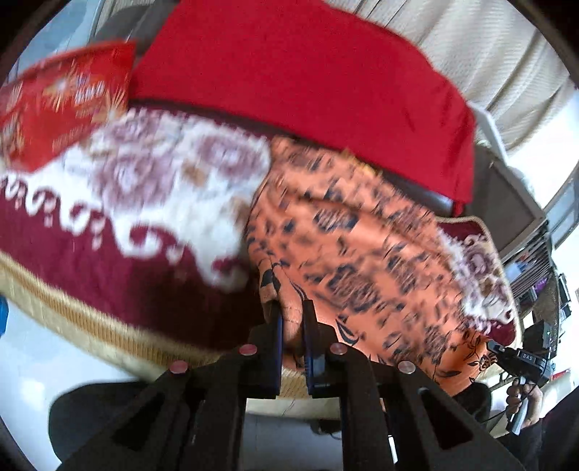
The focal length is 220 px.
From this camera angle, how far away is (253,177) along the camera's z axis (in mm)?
358

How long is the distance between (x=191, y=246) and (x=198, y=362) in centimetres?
12.8

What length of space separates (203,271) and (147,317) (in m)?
0.08

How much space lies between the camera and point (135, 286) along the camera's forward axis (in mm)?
184

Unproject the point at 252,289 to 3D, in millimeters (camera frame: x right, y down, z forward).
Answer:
(-40, 46, 239)

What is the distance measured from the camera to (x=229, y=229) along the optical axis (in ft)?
0.90

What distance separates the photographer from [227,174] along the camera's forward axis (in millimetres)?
334

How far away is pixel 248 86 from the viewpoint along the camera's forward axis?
0.47 meters

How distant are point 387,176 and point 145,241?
64.4 centimetres

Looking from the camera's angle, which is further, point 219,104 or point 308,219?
point 219,104

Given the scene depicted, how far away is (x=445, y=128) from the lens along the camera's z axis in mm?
579

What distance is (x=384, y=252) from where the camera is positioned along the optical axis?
32.5 cm

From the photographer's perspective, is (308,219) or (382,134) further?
(382,134)

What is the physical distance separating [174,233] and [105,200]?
0.376 ft

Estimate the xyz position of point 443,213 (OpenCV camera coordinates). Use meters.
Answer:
(0.586, -0.129, 0.692)

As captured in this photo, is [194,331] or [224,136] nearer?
[194,331]

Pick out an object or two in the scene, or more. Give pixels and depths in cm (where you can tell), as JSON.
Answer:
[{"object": "red printed packet", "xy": [62, 101]}, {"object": "red cushion", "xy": [308, 73], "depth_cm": 48.2}]

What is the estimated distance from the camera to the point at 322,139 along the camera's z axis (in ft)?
1.81
